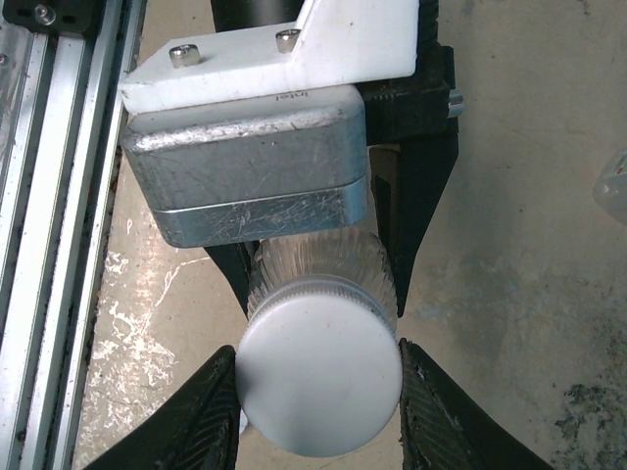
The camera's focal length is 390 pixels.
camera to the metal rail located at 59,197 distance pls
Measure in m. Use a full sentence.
Relative to the camera, the metal rail located at 59,197 sits at a depth of 0.301 m.

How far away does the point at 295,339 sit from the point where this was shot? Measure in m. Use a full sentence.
The point at 295,339 is at a depth of 0.085 m.

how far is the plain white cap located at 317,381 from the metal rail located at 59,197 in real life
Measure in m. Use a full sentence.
A straight line from the metal rail located at 59,197 to the plain white cap located at 317,381 would be 0.301 m long.

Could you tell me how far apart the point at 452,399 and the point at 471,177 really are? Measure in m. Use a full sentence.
The point at 452,399 and the point at 471,177 are 0.282 m apart.

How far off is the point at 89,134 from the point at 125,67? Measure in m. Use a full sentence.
Measured in 3D, the distance from the point at 125,67 to the point at 89,134 is 0.064 m.

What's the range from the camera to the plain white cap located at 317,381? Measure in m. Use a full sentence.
The camera depth at the plain white cap located at 317,381 is 0.086 m.

